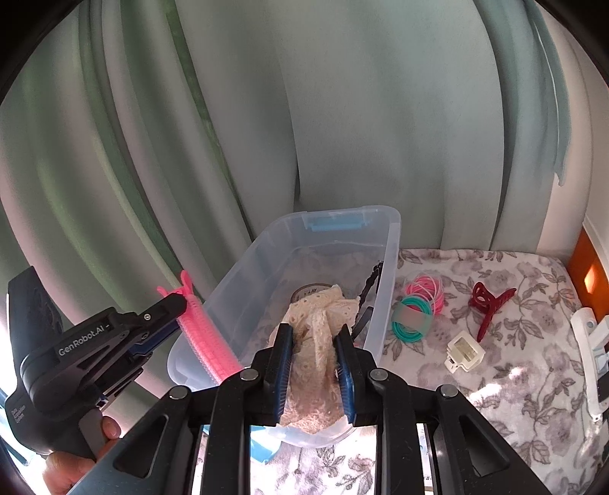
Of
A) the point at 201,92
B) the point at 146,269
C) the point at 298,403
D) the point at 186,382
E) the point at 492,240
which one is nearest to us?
the point at 298,403

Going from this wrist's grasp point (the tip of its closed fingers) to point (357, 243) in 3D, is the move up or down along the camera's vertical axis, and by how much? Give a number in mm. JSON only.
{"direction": "up", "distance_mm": 75}

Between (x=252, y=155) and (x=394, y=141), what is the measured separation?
24.4cm

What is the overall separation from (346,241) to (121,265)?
0.34m

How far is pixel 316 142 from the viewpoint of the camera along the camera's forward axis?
341mm

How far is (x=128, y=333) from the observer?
0.403 feet

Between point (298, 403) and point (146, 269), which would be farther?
point (146, 269)

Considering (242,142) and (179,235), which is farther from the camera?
(242,142)

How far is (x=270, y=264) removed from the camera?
0.37 metres

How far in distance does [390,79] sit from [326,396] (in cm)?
37.0

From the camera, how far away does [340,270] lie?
46.5cm

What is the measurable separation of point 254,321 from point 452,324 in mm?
305

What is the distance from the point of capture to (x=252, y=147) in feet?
1.21

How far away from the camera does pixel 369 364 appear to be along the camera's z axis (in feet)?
0.29

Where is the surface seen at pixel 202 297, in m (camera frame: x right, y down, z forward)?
(-0.180, 0.049, 0.367)

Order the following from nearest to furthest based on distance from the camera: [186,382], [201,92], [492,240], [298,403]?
[298,403], [186,382], [201,92], [492,240]

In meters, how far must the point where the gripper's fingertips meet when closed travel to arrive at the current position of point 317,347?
0.02

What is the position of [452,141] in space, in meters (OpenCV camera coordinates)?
(0.210, -0.186, 0.256)

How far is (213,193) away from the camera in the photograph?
1.223ft

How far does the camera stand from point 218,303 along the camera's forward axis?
0.27 metres

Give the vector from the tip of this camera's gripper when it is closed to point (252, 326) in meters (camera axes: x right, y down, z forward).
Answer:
(-0.084, 0.049, 0.202)

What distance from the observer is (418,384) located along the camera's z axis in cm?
26.0

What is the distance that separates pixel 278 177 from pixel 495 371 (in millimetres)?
479

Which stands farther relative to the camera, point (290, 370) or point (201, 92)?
point (201, 92)

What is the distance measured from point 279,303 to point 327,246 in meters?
0.13

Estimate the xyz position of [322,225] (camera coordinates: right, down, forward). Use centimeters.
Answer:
(2.2, -6.9, 37.0)

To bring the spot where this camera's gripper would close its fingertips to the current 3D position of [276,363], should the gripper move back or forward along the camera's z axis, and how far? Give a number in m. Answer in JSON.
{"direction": "back", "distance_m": 0.042}
